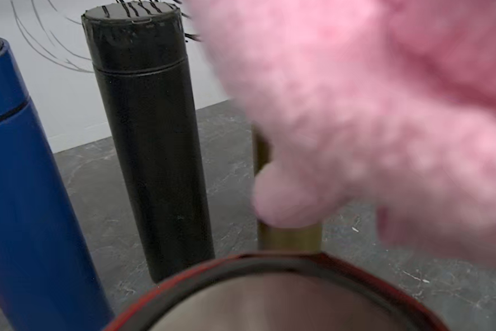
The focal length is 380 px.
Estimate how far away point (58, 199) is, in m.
0.243
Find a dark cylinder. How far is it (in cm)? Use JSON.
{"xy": [133, 32], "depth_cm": 23.1}
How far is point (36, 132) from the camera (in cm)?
22.1
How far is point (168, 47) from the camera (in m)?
0.247
